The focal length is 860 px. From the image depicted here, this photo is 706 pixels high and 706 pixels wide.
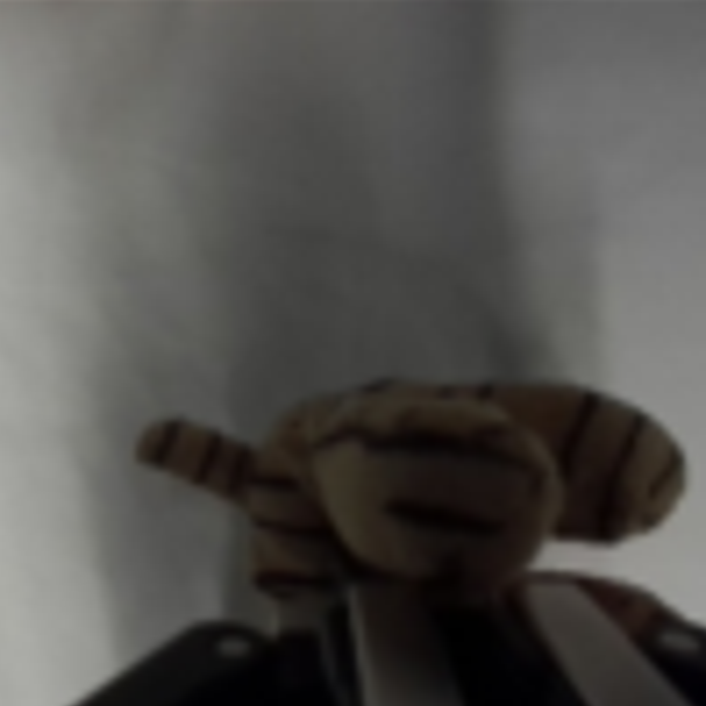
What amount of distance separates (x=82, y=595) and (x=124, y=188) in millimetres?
111

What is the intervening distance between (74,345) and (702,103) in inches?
6.42

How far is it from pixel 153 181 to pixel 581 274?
0.358ft

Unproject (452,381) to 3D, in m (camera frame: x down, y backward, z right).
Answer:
(0.008, -0.231, 0.025)

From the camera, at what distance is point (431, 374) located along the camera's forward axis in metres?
0.230

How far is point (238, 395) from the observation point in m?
0.225

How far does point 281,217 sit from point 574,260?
7.4 centimetres

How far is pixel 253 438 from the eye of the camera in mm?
227

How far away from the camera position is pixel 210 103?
214 mm

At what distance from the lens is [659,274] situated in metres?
0.232

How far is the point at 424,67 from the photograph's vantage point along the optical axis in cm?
21.9

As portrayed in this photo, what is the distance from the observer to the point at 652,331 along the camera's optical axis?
0.234m

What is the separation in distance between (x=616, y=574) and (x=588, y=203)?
0.099 metres

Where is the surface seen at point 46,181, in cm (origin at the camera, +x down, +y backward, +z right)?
(-4.3, -21.2, -7.6)

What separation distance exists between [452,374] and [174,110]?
0.096m

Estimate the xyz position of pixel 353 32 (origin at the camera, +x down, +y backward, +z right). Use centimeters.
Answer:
(-7.5, -21.5, -0.1)

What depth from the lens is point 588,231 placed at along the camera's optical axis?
0.751 feet

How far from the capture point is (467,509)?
120mm
